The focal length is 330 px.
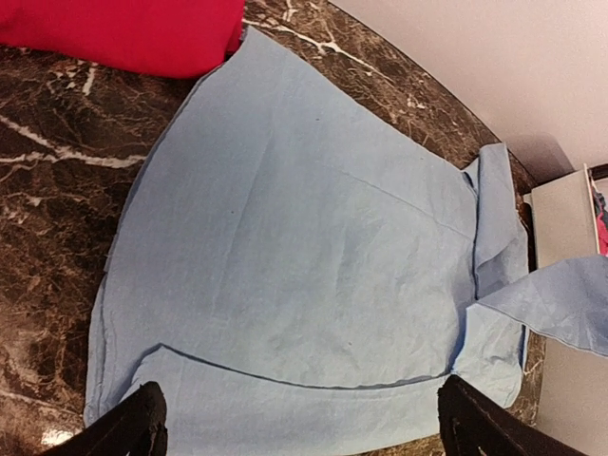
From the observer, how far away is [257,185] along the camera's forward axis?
0.830 ft

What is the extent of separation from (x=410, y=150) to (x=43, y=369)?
0.422 metres

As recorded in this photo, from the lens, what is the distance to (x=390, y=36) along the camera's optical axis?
1.446 feet

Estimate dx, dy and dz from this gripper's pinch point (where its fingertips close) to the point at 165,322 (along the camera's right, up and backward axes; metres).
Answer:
(-0.086, -0.006, -0.100)

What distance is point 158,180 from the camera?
0.199m

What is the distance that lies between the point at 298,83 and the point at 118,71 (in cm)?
16.5

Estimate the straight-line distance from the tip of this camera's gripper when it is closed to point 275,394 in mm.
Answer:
157

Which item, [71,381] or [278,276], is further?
[278,276]

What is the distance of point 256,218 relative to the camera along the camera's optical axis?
0.247m

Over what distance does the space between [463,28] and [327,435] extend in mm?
558

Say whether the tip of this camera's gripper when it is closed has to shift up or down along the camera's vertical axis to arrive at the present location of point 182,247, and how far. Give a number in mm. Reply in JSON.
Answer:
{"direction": "up", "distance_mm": 42}

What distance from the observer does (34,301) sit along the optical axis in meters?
0.162

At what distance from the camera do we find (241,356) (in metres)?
0.221

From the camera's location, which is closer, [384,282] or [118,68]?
[118,68]

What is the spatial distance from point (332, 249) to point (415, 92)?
29.7 centimetres

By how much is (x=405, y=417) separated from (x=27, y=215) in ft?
1.281

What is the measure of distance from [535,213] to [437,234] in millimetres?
410

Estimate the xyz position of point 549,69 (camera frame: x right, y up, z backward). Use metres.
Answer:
(0.448, 0.281, -0.404)

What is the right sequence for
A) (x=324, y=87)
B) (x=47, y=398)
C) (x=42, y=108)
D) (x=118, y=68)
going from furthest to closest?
(x=324, y=87) → (x=118, y=68) → (x=42, y=108) → (x=47, y=398)

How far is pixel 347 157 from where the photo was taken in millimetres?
315

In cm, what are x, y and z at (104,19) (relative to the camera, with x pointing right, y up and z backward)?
(-14.9, 16.3, -18.7)

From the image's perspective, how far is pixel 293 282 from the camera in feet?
0.845

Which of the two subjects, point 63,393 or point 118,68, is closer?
point 63,393

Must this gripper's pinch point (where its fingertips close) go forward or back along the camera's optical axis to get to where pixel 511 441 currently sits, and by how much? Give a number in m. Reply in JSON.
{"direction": "back", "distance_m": 0.040}

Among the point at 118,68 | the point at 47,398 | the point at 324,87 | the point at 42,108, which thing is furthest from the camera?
the point at 324,87

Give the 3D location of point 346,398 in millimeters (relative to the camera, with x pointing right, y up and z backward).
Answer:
(46, -153, -265)

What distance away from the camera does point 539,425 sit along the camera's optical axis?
562mm
